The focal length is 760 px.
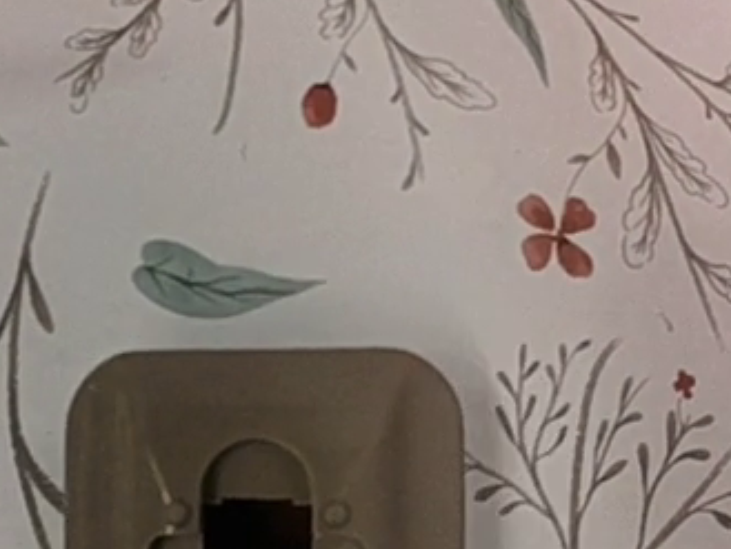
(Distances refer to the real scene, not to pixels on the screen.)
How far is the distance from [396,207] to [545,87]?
0.034 m

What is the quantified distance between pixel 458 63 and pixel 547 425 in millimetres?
59

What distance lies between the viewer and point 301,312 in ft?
0.355

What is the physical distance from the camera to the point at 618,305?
113mm

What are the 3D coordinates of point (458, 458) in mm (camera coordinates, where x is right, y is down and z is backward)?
(12, 22, -90)

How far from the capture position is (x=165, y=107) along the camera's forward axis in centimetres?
11.6

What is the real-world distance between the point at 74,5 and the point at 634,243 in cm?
10.2

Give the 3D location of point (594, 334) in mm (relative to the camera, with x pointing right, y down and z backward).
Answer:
(35, 8, -111)

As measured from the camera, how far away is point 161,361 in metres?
0.089

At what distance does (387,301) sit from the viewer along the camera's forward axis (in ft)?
0.360

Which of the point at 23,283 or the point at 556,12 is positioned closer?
the point at 23,283

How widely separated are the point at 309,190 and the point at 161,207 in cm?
2.3

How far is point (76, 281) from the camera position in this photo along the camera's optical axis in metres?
0.107

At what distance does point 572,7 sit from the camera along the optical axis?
0.128m

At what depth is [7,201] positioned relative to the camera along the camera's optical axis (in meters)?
0.109

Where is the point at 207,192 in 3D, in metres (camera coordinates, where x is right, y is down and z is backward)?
(-0.024, -0.013, -0.112)

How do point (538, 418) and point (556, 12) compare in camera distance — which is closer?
point (538, 418)

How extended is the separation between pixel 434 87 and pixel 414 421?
57 millimetres

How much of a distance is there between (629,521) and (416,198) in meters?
0.058

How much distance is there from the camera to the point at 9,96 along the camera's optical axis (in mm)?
115
